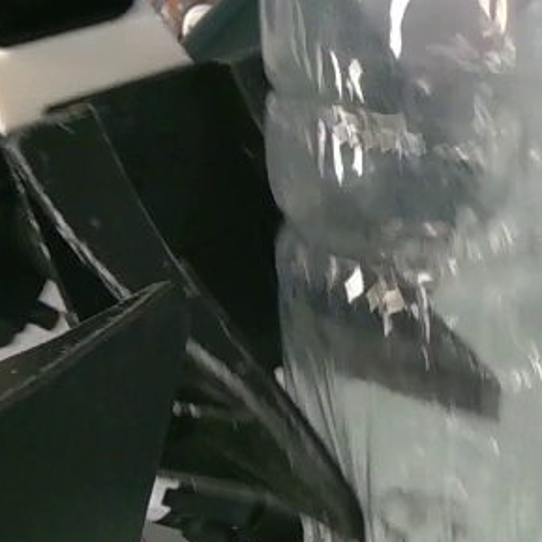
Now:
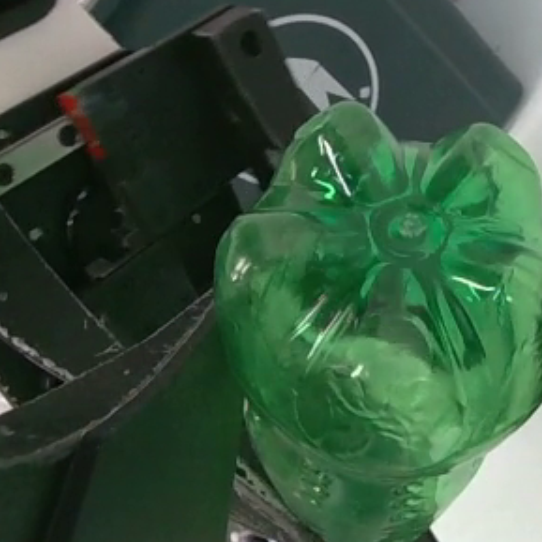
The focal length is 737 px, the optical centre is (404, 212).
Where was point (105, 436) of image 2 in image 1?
on the gripper
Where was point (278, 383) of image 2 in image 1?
moved
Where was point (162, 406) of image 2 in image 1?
on the gripper
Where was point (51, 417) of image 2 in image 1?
on the gripper
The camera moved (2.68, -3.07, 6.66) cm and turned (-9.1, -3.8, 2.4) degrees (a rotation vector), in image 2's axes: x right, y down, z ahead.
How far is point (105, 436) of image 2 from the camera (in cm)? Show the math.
In image 1: it moves with the camera, so can't triangulate
Depth ≈ 7.5 cm
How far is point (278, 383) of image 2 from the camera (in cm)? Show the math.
In image 1: it moved, so can't triangulate
Depth ≈ 11.0 cm
